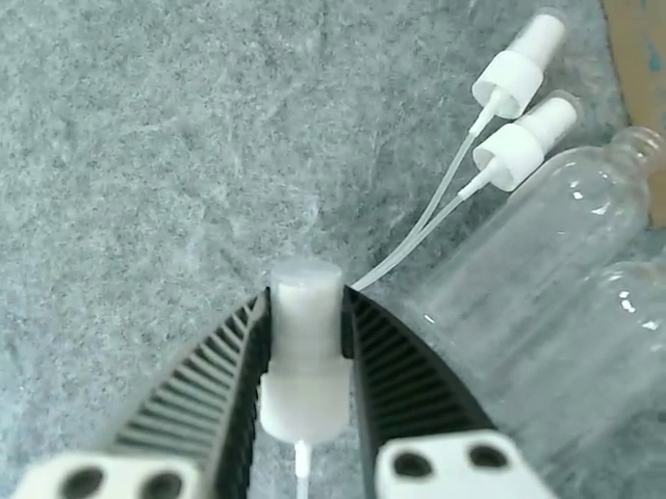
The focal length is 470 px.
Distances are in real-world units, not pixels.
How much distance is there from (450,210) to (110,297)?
154 millimetres

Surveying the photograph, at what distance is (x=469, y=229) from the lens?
19.3 centimetres

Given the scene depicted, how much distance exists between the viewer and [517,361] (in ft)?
0.61

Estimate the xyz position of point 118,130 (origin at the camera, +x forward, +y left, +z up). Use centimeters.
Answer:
(21.9, 9.9, 5.7)

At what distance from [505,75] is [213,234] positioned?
136mm

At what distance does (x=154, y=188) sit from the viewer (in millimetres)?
214

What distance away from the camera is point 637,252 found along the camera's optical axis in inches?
7.22

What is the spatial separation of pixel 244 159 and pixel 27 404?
0.487ft

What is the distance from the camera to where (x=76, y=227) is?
0.22m

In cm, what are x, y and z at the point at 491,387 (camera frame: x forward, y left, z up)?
(18.6, -6.3, -5.3)

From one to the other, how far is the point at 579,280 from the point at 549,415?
5.4 centimetres

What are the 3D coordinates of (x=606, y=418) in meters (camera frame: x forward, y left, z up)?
(0.180, -0.104, -0.063)

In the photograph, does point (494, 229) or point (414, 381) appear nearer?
point (414, 381)

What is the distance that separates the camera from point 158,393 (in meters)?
0.09

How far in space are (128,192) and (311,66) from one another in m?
0.10

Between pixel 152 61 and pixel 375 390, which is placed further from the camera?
pixel 152 61

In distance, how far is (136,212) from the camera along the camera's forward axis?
21.4 cm

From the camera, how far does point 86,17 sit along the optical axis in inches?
8.94

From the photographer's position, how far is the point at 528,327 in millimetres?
186

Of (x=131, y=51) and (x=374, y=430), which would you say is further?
(x=131, y=51)

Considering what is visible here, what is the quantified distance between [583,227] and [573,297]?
0.03m
